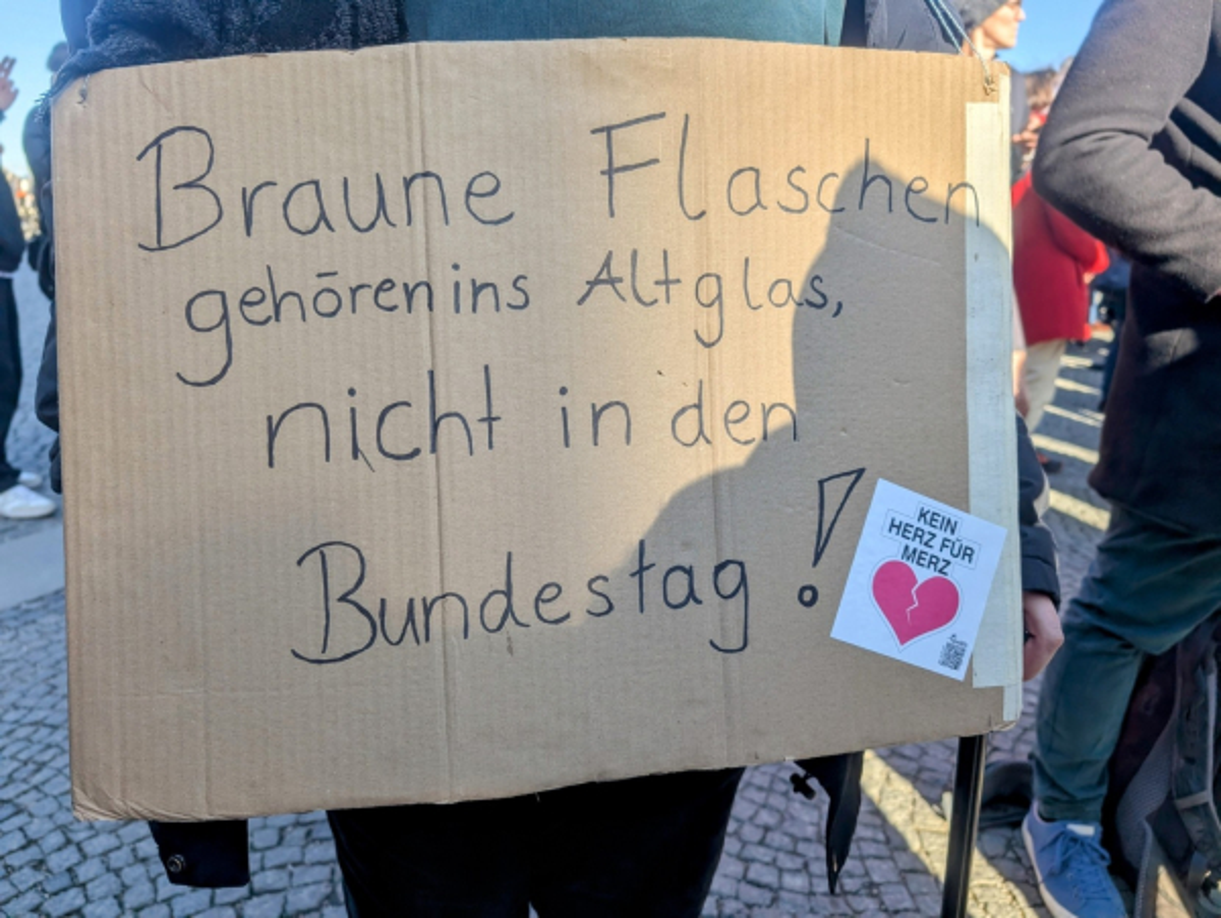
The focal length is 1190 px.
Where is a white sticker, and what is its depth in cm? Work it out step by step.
Location: (918, 581)
Opposite edges: (908, 662), (931, 499)
Size in pixels = sqrt((931 - 908)^2 + (662 - 499)^2) = 165 px
Physical size: about 11.1 cm
Depth = focal length * physical size / size in pixels = 1190 * 11.1 / 165 = 80.1 cm
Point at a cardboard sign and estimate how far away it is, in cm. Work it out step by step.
Location: (511, 416)
Opposite edges: (72, 513), (1000, 302)
Size in pixels = sqrt((1000 - 72)^2 + (513 - 302)^2) = 952 px
Physical size: about 60.4 cm
Depth = focal length * physical size / size in pixels = 1190 * 60.4 / 952 = 75.5 cm
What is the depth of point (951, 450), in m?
0.807
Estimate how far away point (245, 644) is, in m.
0.745
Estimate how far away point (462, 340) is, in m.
0.749
